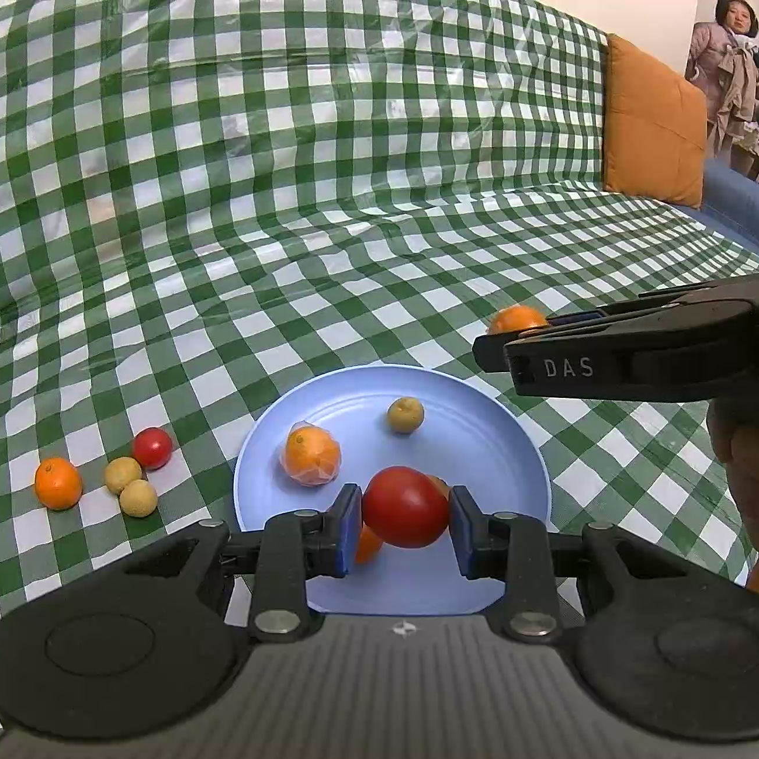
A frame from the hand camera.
Query: If the image were flipped so that up becomes down, which side of the orange located at (57, 484) would the red tomato located at (405, 507) be on, left or right?
Result: right
Query: To move the view from the orange located at (57, 484) over to the red tomato located at (405, 507), should the camera pan right or left?
Result: right
